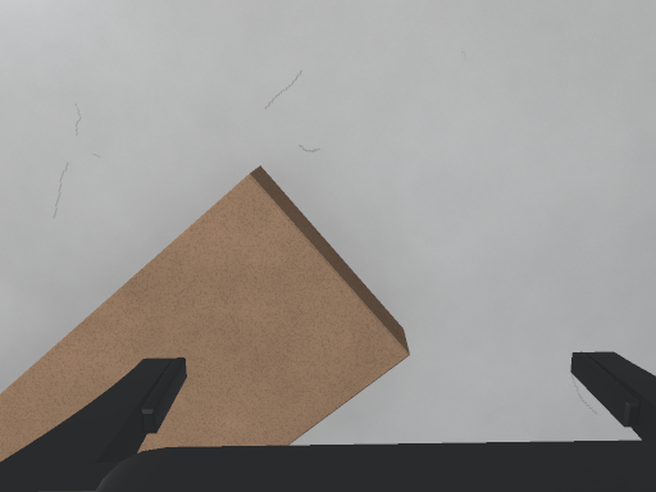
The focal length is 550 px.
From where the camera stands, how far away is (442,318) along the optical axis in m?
0.248

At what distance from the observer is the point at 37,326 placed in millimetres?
256

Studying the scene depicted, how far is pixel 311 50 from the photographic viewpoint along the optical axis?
0.221m

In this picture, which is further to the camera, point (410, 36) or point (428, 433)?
point (428, 433)

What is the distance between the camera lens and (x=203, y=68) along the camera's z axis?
0.734 feet

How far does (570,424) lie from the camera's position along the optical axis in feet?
0.852

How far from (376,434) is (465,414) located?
44 millimetres

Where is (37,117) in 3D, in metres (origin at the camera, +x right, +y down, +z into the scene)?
(-0.123, -0.054, 0.231)

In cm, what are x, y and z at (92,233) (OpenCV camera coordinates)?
(-10.5, -0.5, 24.3)

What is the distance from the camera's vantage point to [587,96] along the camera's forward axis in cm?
22.2

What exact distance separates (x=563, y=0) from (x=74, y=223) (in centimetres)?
22.3

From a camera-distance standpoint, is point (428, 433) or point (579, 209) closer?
point (579, 209)

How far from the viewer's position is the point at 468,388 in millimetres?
257

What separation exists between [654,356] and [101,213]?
0.844 ft

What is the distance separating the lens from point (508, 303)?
24.5cm

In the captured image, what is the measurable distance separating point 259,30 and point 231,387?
14.7 centimetres

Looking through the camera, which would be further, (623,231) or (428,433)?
(428,433)
